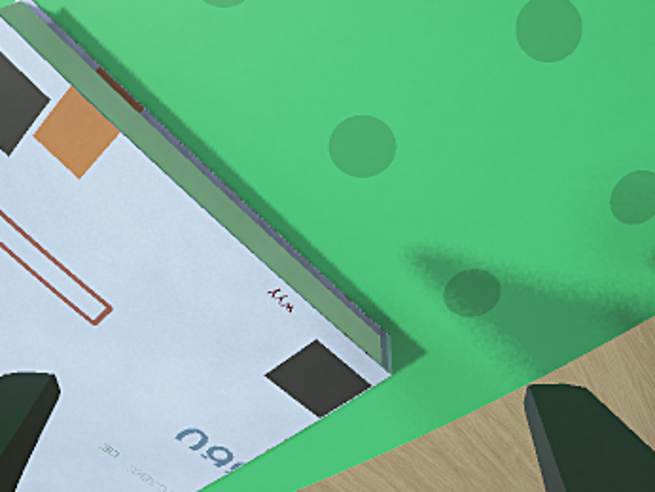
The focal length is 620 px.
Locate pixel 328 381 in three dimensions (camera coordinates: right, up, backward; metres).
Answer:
(0.000, -0.039, -0.176)

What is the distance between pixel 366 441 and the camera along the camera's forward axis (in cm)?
21.6

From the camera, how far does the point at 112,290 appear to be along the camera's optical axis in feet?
0.537

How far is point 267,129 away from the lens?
0.158 meters

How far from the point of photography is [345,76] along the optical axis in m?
0.150

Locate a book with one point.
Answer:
(82, 290)

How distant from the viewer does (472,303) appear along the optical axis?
18.3cm

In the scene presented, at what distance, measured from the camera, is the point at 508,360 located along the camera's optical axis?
0.194 meters

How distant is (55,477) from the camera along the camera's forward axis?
0.212m

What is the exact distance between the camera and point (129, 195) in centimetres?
14.8
